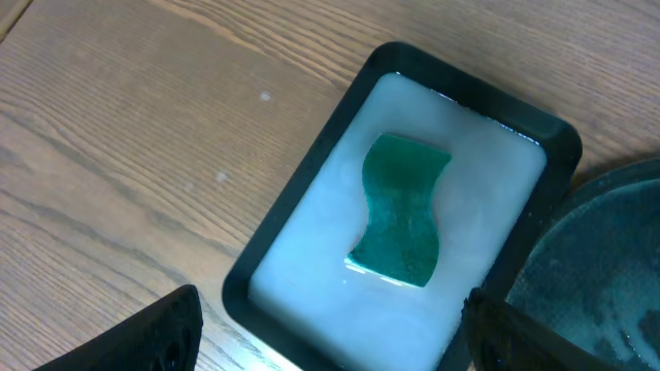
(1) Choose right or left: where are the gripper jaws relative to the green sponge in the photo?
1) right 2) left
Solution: 2
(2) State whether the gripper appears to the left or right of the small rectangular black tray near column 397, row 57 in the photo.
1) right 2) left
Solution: 2
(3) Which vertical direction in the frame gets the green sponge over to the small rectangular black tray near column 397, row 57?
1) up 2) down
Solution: 1
